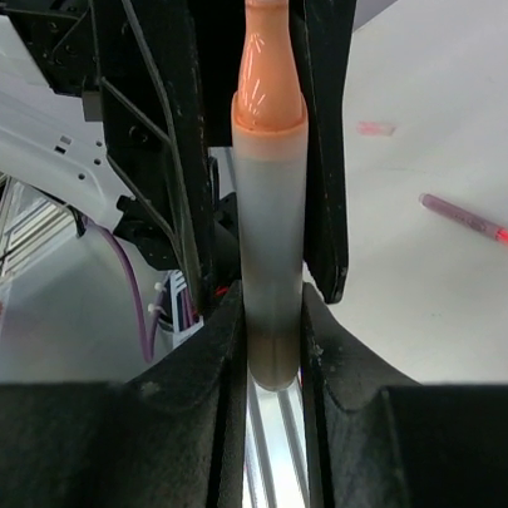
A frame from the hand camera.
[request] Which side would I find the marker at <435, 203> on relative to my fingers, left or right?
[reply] right
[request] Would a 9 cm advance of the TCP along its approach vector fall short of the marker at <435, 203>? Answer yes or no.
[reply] yes
